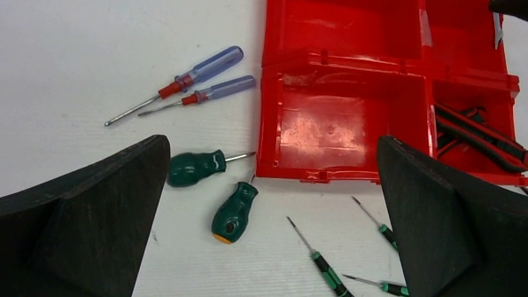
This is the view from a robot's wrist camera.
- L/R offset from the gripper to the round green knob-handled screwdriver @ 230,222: Left by 46 mm.
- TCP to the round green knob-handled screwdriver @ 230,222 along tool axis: 40 mm.
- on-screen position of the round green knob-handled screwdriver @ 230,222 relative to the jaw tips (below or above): Below.
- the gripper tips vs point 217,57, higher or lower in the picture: Lower.
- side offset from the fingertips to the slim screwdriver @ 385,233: Right by 123 mm.
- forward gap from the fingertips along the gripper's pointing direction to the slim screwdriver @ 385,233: 56 mm.
